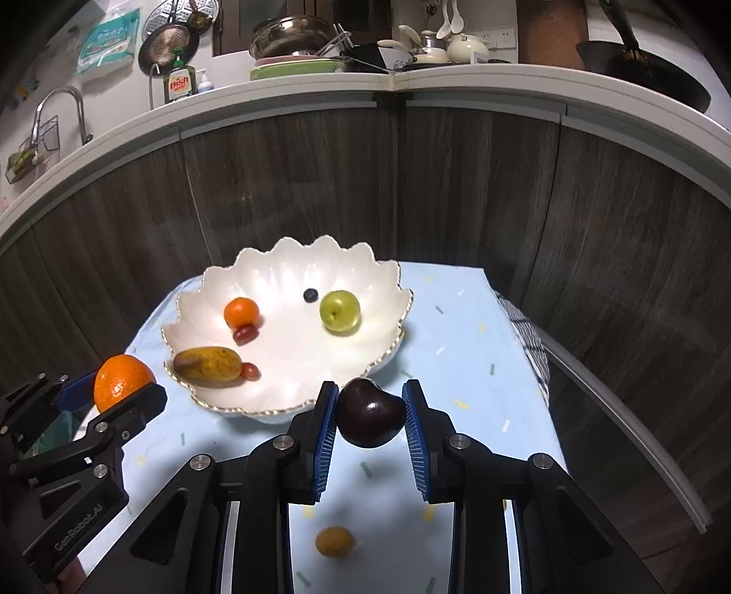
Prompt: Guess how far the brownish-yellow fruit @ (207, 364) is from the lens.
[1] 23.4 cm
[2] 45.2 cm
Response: 1

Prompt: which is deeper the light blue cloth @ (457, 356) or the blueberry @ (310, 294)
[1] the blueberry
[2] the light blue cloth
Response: 1

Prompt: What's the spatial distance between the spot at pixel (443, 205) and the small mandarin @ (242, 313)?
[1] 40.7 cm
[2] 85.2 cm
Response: 1

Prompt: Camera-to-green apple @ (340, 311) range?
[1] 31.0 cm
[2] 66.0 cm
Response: 1

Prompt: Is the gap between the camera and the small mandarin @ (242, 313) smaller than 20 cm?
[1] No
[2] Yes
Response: 1

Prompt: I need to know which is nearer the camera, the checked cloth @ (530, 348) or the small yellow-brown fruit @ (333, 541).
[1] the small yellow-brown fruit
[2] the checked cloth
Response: 1

